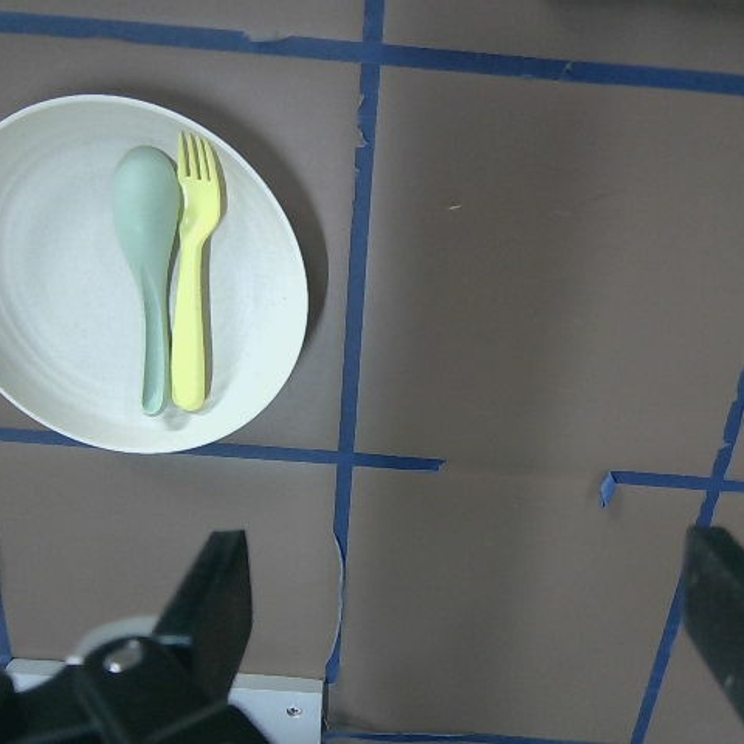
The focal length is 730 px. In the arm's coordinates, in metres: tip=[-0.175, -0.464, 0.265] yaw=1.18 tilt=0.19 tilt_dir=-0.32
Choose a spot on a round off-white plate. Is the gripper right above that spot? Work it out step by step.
Round off-white plate: pixel (36, 285)
Where the gripper would land: (436, 255)
Offset right in the picture ≈ -0.227 m
Offset up in the picture ≈ -0.013 m
Picture right, in the arm's axes = (cos(yaw), sin(yaw)) = (cos(1.18), sin(1.18)) = (0.381, 0.925)
Picture up, in the arm's axes = (-sin(yaw), cos(yaw)) = (-0.925, 0.381)
Move = offset right × picture right + offset up × picture up = -0.227 × (0.381, 0.925) + (-0.013) × (-0.925, 0.381) = (-0.074, -0.215) m
New position = tip + move = (-0.175, -0.464) + (-0.074, -0.215) = (-0.249, -0.679) m
Distance to move = √((-0.074)² + (-0.215)²) = 0.227 m
Lined up (within 0.02 m)? 0.227 ≥ 0.02, so no
